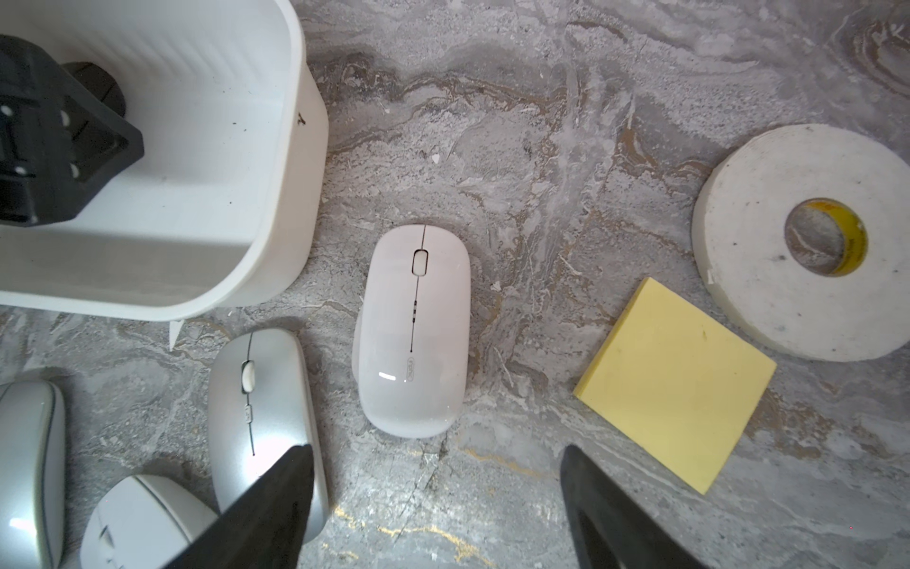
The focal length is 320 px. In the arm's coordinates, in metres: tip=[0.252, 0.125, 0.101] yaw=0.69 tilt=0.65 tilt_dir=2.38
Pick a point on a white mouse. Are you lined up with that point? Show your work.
White mouse: pixel (409, 358)
Spot straight below the gripper: (451, 412)
Gap right in the image ≈ -0.022 m
Gap up in the image ≈ 0.026 m
Image right, in the arm's axes = (cos(yaw), sin(yaw)) = (cos(0.69), sin(0.69)) = (0.771, 0.637)
Image up, in the arm's axes = (-sin(yaw), cos(yaw)) = (-0.637, 0.771)
Move = gap right × image right + gap up × image up = -0.022 × (0.771, 0.637) + 0.026 × (-0.637, 0.771) = (-0.034, 0.006) m
Target = tip + move = (0.252, 0.125) + (-0.034, 0.006) = (0.218, 0.131) m
Length of the move = √((-0.034)² + 0.006²) = 0.035 m
Lined up (within 0.02 m)? 0.035 ≥ 0.02, so no
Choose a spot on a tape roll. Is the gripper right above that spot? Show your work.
Tape roll: pixel (766, 307)
Spot straight below the gripper: (451, 412)
Gap right in the image ≈ 0.168 m
Gap up in the image ≈ 0.052 m
Image right, in the arm's axes = (cos(yaw), sin(yaw)) = (cos(0.69), sin(0.69)) = (0.771, 0.637)
Image up, in the arm's axes = (-sin(yaw), cos(yaw)) = (-0.637, 0.771)
Move = gap right × image right + gap up × image up = 0.168 × (0.771, 0.637) + 0.052 × (-0.637, 0.771) = (0.096, 0.147) m
Target = tip + move = (0.252, 0.125) + (0.096, 0.147) = (0.348, 0.272) m
Length of the move = √(0.096² + 0.147²) = 0.176 m
Lined up (within 0.02 m)? 0.176 ≥ 0.02, so no
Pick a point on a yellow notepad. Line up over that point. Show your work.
Yellow notepad: pixel (674, 380)
Spot straight below the gripper: (451, 412)
Gap right in the image ≈ 0.119 m
Gap up in the image ≈ 0.015 m
Image right, in the arm's axes = (cos(yaw), sin(yaw)) = (cos(0.69), sin(0.69)) = (0.771, 0.637)
Image up, in the arm's axes = (-sin(yaw), cos(yaw)) = (-0.637, 0.771)
Move = gap right × image right + gap up × image up = 0.119 × (0.771, 0.637) + 0.015 × (-0.637, 0.771) = (0.082, 0.087) m
Target = tip + move = (0.252, 0.125) + (0.082, 0.087) = (0.334, 0.212) m
Length of the move = √(0.082² + 0.087²) = 0.120 m
Lined up to begin with (within 0.02 m)? 0.120 ≥ 0.02, so no
